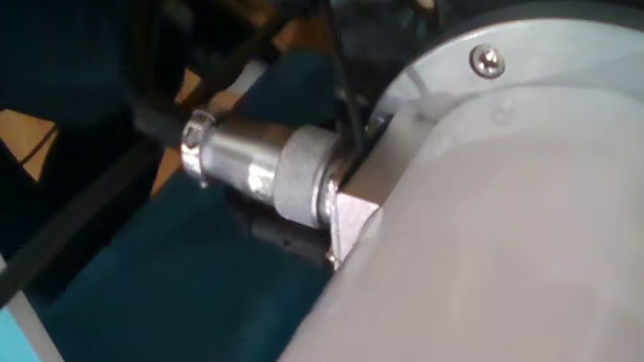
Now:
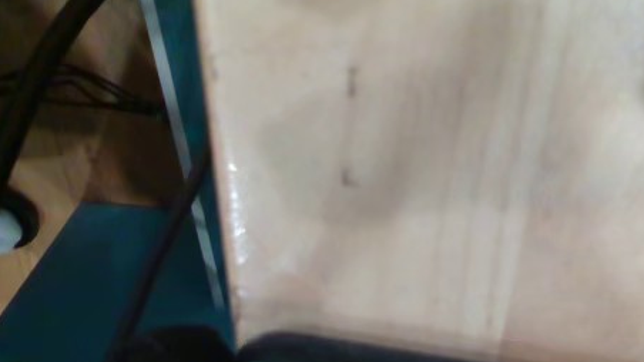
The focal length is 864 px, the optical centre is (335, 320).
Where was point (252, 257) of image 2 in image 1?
out of view
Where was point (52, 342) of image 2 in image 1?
hidden
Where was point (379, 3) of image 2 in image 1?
out of view
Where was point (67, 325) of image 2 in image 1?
hidden
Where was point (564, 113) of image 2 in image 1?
out of view
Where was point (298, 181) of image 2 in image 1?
out of view
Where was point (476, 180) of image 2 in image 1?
out of view
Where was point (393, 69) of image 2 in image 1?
out of view
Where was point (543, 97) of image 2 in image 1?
out of view
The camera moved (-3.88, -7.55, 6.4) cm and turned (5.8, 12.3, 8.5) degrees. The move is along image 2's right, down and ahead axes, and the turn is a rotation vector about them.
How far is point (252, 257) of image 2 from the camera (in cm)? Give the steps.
Same point in image 1: out of view, so can't triangulate
Depth by eye: about 12.4 cm
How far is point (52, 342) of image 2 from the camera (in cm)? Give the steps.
Same point in image 1: hidden, so can't triangulate
Depth by eye: about 97.6 cm
